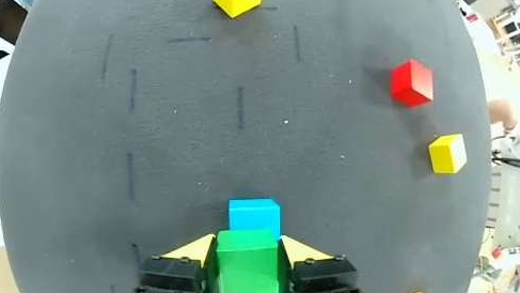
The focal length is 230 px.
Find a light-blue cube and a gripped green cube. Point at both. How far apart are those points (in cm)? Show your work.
Light-blue cube: pixel (248, 213), depth ≈ 12.8 cm
Gripped green cube: pixel (248, 252), depth ≈ 9.8 cm
Gap across the image ≈ 1.1 cm
Depth gap = 12.8 - 9.8 = 3.0 cm
Distance = √(gap across the image² + depth gap²) = √(1.1² + 3.0²) = 3.2 cm
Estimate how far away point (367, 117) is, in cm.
16.8
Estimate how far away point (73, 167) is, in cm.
14.9
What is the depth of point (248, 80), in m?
0.162
